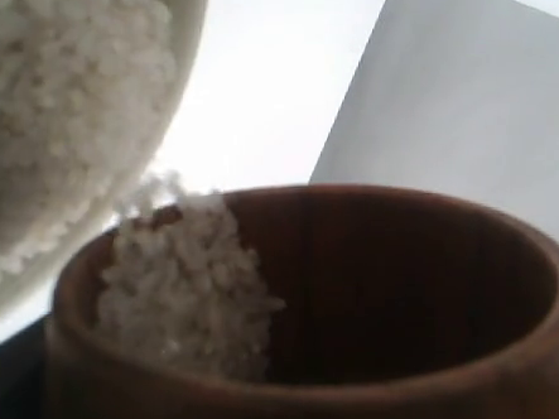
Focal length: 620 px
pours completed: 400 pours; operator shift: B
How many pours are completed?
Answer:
400 pours have been completed.
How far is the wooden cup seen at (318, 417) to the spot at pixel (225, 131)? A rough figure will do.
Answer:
21 centimeters
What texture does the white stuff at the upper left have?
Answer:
It looks grainy, made up of many small loose pieces.
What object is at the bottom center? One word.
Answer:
Cup
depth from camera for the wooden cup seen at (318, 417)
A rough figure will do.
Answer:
6 centimeters
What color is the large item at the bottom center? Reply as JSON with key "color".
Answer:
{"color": "brown"}
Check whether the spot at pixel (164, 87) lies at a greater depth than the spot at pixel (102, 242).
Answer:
Yes
